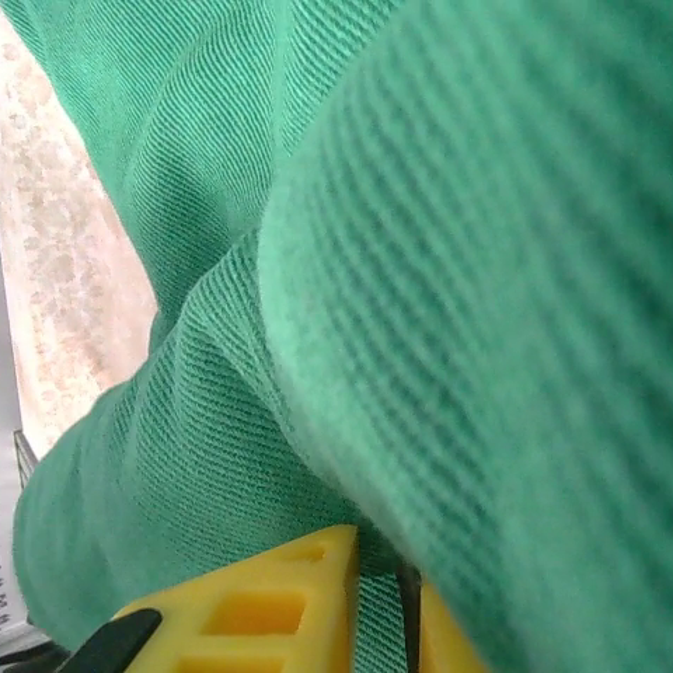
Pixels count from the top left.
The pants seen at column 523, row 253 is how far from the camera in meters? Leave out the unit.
0.060
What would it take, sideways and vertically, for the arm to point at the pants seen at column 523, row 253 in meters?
right by 0.015 and up by 0.055
